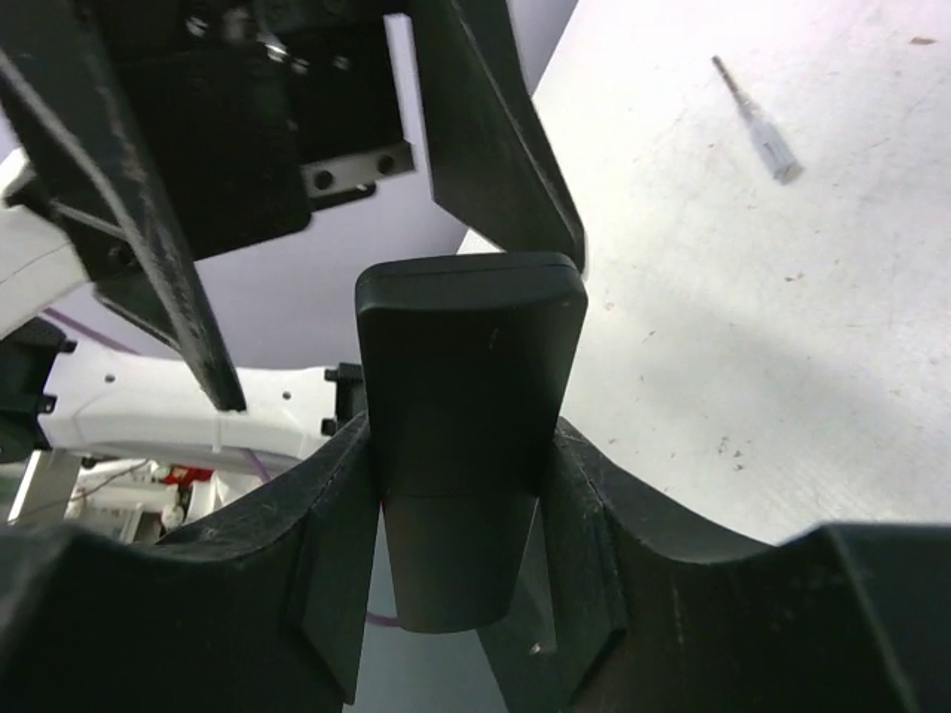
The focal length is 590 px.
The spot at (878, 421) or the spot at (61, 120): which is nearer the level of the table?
the spot at (878, 421)
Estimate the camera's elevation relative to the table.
11.5 inches
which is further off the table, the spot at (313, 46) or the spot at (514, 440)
the spot at (313, 46)
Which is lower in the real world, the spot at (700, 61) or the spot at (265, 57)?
the spot at (700, 61)
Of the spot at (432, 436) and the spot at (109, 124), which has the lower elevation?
the spot at (432, 436)
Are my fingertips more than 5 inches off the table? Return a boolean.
true
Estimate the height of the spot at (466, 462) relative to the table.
9.1 inches
